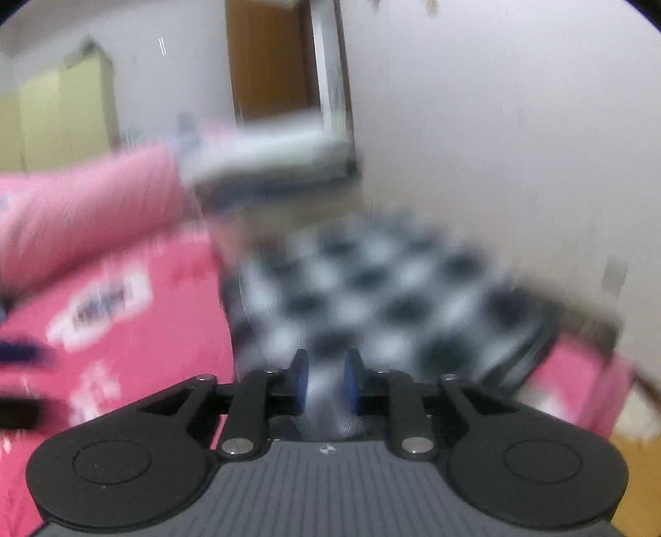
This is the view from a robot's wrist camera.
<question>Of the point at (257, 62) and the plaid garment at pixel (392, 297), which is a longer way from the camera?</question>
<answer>the point at (257, 62)</answer>
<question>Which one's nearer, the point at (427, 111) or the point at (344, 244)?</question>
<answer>the point at (344, 244)</answer>
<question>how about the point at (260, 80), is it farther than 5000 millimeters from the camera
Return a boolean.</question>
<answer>false</answer>
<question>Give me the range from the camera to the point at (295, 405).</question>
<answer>86 millimeters</answer>
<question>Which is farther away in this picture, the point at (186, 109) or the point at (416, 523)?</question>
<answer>the point at (186, 109)</answer>
